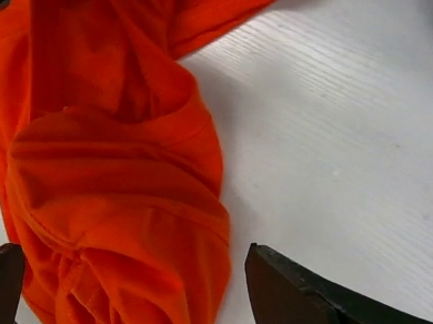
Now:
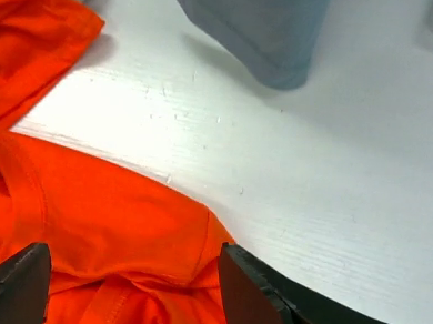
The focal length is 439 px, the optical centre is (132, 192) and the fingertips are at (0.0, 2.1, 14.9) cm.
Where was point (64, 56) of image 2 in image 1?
out of view
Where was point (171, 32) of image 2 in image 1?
out of view
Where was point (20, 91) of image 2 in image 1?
[201, 21]
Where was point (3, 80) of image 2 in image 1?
[185, 3]
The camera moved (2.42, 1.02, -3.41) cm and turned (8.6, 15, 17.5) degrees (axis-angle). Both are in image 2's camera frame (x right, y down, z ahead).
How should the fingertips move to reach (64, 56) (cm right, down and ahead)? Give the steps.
In image 1: out of view, so can't triangulate
Estimated depth ≈ 34.0 cm
Right of the camera = (x − centre x) × depth / focal length = (64 − 132) × 34.0 / 439 = -5.3 cm
Down from the camera = (y − centre y) × depth / focal length = (56 − 192) × 34.0 / 439 = -10.5 cm
From the fingertips = (right, down, depth) − fingertips = (-5.3, -10.5, 34.0) − (0.0, 2.1, 14.9) = (-5.3, -12.6, 19.1) cm
Between the fingers? no
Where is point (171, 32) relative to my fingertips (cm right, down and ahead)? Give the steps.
In image 1: out of view, so can't triangulate
Estimated depth ≈ 34.5 cm
Right of the camera = (x − centre x) × depth / focal length = (171 − 132) × 34.5 / 439 = 3.1 cm
Down from the camera = (y − centre y) × depth / focal length = (32 − 192) × 34.5 / 439 = -12.6 cm
From the fingertips = (right, down, depth) − fingertips = (3.1, -12.6, 34.5) − (0.0, 2.1, 14.9) = (3.1, -14.7, 19.6) cm
Between the fingers? no
